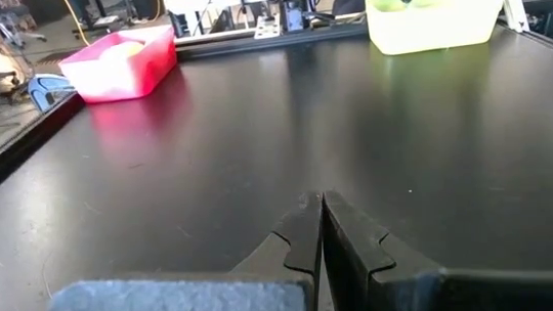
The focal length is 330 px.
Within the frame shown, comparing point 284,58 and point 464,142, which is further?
point 284,58

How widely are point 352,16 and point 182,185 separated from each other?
0.536 meters

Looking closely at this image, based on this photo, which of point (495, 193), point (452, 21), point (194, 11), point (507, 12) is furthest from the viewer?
point (194, 11)

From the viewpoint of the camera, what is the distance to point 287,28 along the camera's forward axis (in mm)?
648

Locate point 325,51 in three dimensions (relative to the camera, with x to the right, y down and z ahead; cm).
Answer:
(8.5, -18.2, 57.3)

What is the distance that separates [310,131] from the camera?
0.363 meters

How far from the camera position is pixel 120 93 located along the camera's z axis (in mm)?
523

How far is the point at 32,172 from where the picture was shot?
39.1cm

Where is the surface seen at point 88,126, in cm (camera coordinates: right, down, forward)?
(-26.1, -4.1, 47.1)

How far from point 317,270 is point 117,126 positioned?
457 millimetres

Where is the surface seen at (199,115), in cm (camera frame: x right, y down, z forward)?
(-10.1, -5.3, 44.3)

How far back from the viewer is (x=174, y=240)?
263 mm

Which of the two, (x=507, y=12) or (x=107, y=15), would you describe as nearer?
(x=507, y=12)

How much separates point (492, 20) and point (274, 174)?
428mm

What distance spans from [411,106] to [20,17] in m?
5.566

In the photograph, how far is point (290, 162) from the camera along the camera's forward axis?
32.2 centimetres

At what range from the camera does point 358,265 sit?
0.213 ft

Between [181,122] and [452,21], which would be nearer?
[181,122]

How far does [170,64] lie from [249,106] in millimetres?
258

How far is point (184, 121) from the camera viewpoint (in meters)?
0.435

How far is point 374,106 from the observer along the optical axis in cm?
38.6

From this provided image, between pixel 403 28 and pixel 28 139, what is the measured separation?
54.3cm

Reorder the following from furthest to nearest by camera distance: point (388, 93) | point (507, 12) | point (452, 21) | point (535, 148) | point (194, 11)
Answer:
point (194, 11), point (507, 12), point (452, 21), point (388, 93), point (535, 148)
